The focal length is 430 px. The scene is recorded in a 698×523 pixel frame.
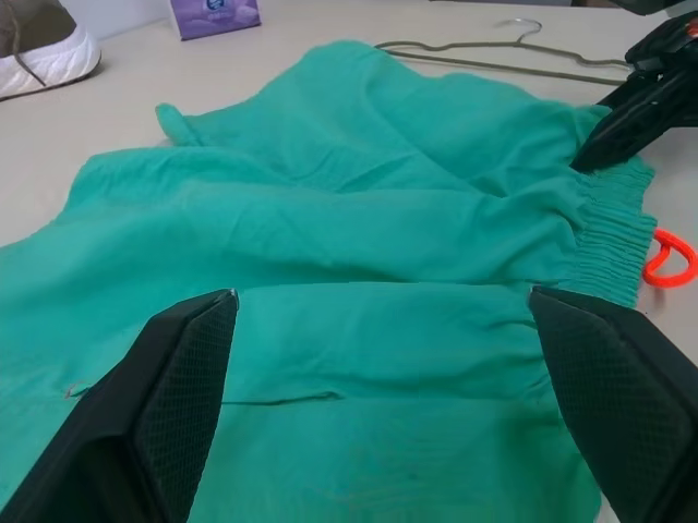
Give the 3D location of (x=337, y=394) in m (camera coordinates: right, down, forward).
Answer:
(-0.005, 0.044, 0.146)

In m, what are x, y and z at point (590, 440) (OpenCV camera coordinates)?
(0.043, 0.032, 0.077)

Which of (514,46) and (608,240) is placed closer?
(608,240)

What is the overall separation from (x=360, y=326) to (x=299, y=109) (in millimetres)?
221

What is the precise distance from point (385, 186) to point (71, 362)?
17.3 cm

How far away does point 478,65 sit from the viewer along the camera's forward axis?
436 millimetres

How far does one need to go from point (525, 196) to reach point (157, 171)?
21.5 cm

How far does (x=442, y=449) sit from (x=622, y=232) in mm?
135

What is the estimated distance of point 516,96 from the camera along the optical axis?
27.6cm

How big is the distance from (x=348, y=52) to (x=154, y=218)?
9.58 inches

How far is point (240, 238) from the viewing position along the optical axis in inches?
7.42

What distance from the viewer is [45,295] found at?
0.191 meters

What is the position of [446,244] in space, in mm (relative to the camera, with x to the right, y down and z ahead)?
(39, -8, 180)

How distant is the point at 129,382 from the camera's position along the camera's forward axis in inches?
2.49

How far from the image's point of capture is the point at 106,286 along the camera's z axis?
0.192m

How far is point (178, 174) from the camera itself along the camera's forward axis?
26.7 centimetres

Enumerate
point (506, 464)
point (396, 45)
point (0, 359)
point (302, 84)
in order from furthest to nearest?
point (396, 45) → point (302, 84) → point (0, 359) → point (506, 464)

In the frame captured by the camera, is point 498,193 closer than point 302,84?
Yes

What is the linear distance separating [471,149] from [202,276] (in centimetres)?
16.7

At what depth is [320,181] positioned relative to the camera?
26.4cm

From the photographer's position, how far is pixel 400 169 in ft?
0.826

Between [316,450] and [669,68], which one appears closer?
[316,450]

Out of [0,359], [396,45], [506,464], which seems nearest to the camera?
[506,464]
